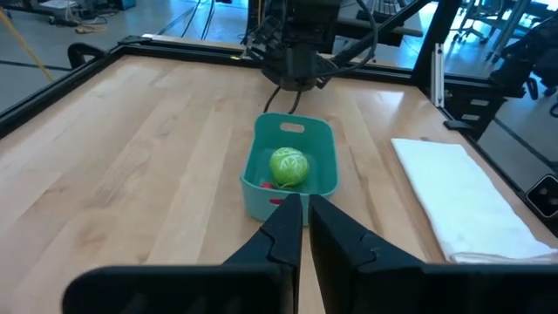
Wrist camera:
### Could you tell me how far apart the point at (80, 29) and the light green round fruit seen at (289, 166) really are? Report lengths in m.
approx 3.999 m

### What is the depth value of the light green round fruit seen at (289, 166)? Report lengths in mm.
About 330 mm.

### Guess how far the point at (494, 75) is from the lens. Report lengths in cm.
Depth: 69.6 cm.

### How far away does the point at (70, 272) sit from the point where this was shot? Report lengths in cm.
24.0 cm or so.

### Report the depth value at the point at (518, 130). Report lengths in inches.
Around 93.7 in.

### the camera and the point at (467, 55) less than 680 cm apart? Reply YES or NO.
YES

